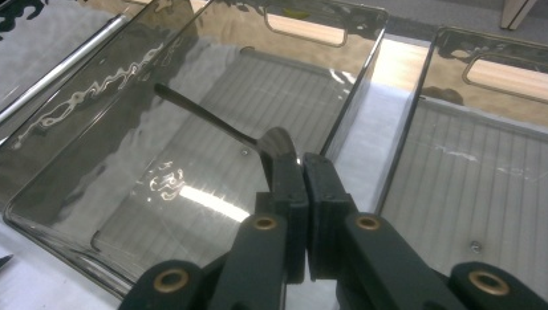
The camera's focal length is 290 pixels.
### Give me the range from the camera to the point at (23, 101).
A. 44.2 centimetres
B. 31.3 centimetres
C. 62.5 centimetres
B

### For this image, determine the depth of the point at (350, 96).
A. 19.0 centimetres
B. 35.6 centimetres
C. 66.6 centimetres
A

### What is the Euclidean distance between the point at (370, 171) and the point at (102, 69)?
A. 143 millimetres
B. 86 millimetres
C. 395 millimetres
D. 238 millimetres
D

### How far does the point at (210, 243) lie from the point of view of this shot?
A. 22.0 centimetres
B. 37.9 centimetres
A

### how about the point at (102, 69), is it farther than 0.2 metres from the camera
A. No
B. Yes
B

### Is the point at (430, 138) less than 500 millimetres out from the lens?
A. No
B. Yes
B

